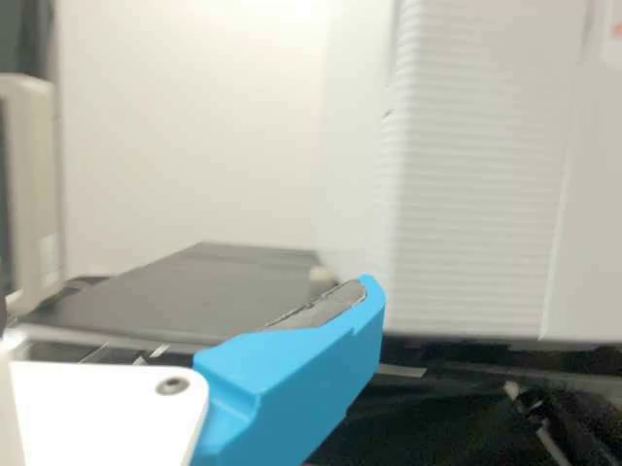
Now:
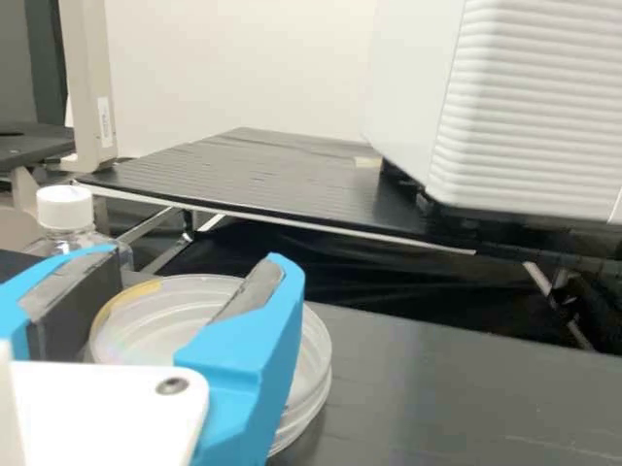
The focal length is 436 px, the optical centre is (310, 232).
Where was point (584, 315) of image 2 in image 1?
[552, 419]
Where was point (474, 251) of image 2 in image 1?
[424, 371]
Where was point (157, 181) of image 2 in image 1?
[101, 313]
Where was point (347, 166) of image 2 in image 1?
[301, 279]
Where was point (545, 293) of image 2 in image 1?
[512, 398]
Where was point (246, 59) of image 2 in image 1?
[208, 177]
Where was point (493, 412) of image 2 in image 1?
out of view
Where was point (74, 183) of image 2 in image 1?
[14, 322]
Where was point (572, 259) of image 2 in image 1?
[518, 374]
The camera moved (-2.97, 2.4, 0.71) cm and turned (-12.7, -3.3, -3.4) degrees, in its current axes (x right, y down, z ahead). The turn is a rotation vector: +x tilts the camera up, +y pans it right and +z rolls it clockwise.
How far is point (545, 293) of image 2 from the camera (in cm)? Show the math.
Same point in image 1: (512, 398)
Lens distortion: small
Without the rotation = (512, 398) rotated by (12.7, 3.3, 3.4) degrees = (523, 309)
Disparity in x = 523 - 545 = -22 px
Pixels from centre = 523 - 310 = 213 px
Depth = (focal length * move right - pixels from centre * move ahead) / disparity = (436 * (-2.97) - 213 * 0.71) / (-22) = (-1294.92 - 151.23) / (-22) = -1446.15 / (-22) = 65.7 cm
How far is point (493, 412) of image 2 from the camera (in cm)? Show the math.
Same point in image 1: out of view, so can't triangulate
Depth ~ 17.6 cm
